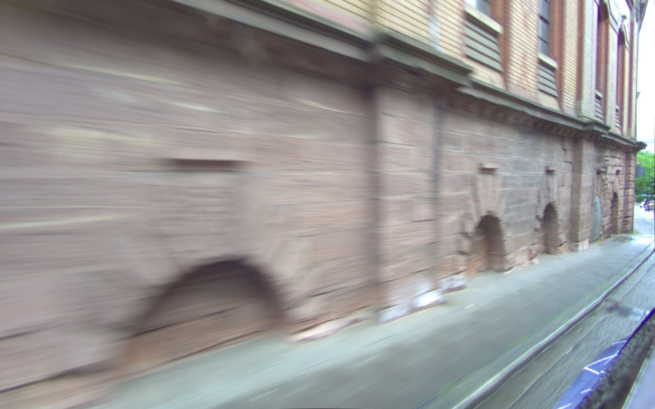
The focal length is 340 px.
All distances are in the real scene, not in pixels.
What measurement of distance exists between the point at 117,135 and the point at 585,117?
32.4 feet

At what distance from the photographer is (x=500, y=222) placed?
6.16 metres

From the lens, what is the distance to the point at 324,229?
3347 millimetres

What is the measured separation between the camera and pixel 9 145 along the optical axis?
185 centimetres

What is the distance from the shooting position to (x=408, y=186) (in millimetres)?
3916

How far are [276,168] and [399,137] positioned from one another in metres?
1.58

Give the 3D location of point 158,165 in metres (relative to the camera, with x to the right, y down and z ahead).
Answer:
(-1.15, -0.24, 2.36)

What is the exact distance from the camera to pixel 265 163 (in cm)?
290

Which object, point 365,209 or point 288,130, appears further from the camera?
point 365,209

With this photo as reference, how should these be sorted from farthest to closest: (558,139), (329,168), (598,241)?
(598,241) → (558,139) → (329,168)

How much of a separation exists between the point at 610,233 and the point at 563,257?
6.52 meters

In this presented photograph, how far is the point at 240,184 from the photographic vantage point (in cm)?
272

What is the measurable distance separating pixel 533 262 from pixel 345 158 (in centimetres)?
580

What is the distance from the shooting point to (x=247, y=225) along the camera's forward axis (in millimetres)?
2714

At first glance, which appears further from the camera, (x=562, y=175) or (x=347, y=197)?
(x=562, y=175)

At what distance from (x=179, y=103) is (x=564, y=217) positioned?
927 cm

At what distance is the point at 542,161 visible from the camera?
7.39 m

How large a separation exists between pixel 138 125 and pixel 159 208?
55cm

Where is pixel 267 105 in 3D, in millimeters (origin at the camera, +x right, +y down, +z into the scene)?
(-480, -801, 2945)

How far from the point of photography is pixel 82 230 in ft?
6.77

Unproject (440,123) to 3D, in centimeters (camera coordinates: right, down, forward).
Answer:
(150, -95, 433)

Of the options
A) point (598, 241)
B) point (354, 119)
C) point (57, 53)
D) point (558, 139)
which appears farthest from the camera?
point (598, 241)

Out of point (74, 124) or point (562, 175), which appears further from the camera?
point (562, 175)
